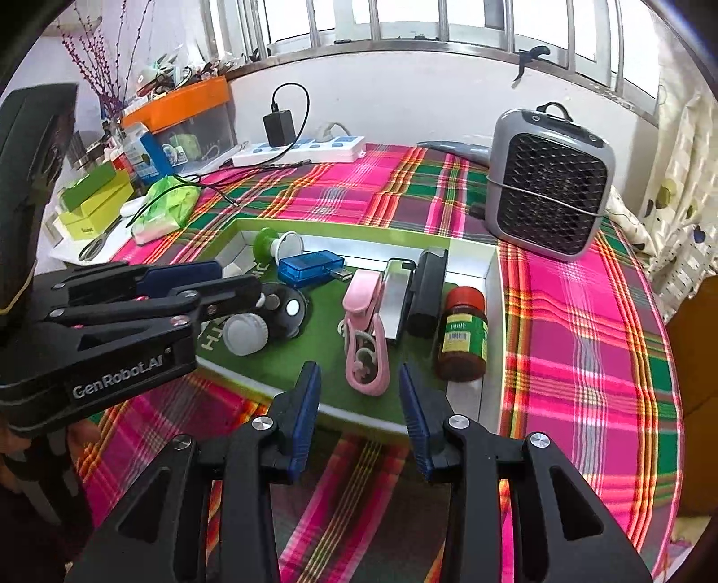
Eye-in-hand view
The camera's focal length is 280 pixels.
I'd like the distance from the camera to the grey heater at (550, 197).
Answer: 0.177 meters
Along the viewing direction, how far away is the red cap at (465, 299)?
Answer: 0.161 meters
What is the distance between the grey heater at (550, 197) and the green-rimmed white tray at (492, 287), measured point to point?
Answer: 0.100 meters
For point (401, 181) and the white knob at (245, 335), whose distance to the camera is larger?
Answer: point (401, 181)
